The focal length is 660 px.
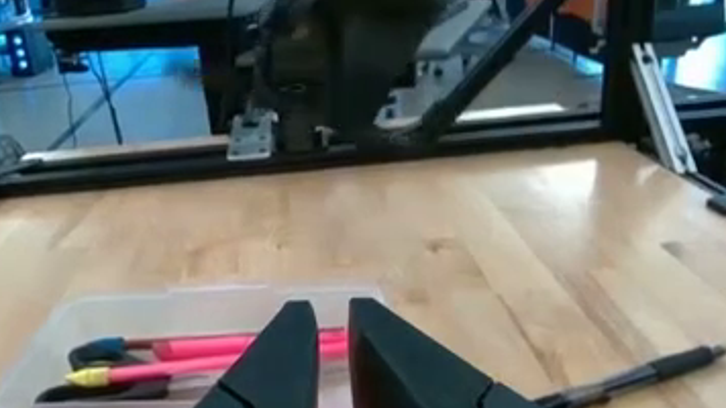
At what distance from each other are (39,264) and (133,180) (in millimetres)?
192

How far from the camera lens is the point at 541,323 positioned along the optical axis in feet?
1.468

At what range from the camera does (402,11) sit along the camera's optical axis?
0.321m

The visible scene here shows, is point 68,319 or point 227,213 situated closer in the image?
point 68,319

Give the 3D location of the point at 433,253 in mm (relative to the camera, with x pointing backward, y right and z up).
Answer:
(-545, 54, -40)

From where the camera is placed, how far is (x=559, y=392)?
1.235ft

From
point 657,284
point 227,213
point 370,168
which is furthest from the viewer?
point 370,168

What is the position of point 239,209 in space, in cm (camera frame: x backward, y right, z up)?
(-65.2, -12.5, -0.5)

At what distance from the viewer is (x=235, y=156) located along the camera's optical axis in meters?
0.746

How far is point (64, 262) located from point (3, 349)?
0.438 ft

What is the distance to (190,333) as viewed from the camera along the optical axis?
425 mm

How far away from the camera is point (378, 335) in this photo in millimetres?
91

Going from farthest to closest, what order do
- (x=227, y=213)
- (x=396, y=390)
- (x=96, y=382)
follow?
(x=227, y=213), (x=96, y=382), (x=396, y=390)

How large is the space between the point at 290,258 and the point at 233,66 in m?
0.636

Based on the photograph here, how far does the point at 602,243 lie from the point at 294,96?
1.168 feet

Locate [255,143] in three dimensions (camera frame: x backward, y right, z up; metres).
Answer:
(-0.772, -0.128, 0.071)

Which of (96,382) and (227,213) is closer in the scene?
(96,382)

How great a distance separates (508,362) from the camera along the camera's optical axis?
0.411m

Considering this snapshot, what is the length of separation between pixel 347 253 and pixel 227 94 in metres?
0.616

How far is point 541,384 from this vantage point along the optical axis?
1.279 ft

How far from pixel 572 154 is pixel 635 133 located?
0.079m

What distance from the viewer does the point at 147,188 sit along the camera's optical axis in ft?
2.346

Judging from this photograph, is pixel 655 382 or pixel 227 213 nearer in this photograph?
pixel 655 382
